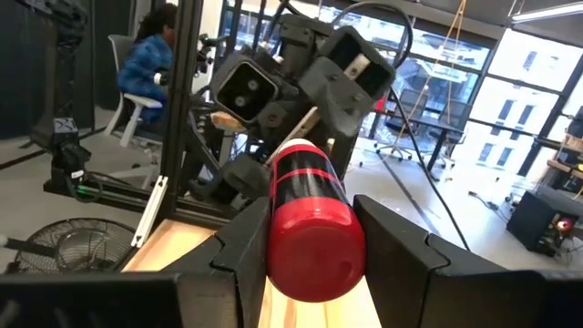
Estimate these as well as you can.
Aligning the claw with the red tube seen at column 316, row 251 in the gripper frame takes 0.3 centimetres to the left and 0.0 centimetres down.
